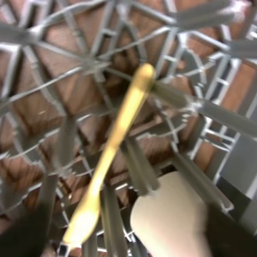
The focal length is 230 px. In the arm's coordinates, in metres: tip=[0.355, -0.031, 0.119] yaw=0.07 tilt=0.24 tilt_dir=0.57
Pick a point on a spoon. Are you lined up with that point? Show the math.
Spoon: at (110, 153)
Going straight down, the gripper lands at: (98, 125)
Error right in the picture ≈ 0.007 m
Error up in the picture ≈ -0.014 m
Picture right, in the arm's axes = (cos(yaw), sin(yaw)) = (cos(0.07), sin(0.07)) = (0.998, 0.070)
Picture up, in the arm's axes = (-sin(yaw), cos(yaw)) = (-0.070, 0.998)
Move = error right × picture right + error up × picture up = 0.007 × (0.998, 0.070) + (-0.014) × (-0.070, 0.998) = (0.008, -0.013) m
New position = tip + move = (0.355, -0.031) + (0.008, -0.013) = (0.363, -0.044) m
Distance to move = √(0.008² + (-0.013)²) = 0.015 m
Lined up (within 0.02 m)? 0.015 < 0.02, so yes
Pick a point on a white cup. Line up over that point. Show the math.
White cup: at (168, 215)
Going straight down, the gripper lands at: (98, 125)
Error right in the picture ≈ 0.044 m
Error up in the picture ≈ -0.053 m
Picture right, in the arm's axes = (cos(yaw), sin(yaw)) = (cos(0.07), sin(0.07)) = (0.998, 0.070)
Picture up, in the arm's axes = (-sin(yaw), cos(yaw)) = (-0.070, 0.998)
Move = error right × picture right + error up × picture up = 0.044 × (0.998, 0.070) + (-0.053) × (-0.070, 0.998) = (0.048, -0.050) m
New position = tip + move = (0.355, -0.031) + (0.048, -0.050) = (0.403, -0.081) m
Distance to move = √(0.048² + (-0.050)²) = 0.069 m
Lined up already (within 0.02 m)? 0.069 ≥ 0.02, so no
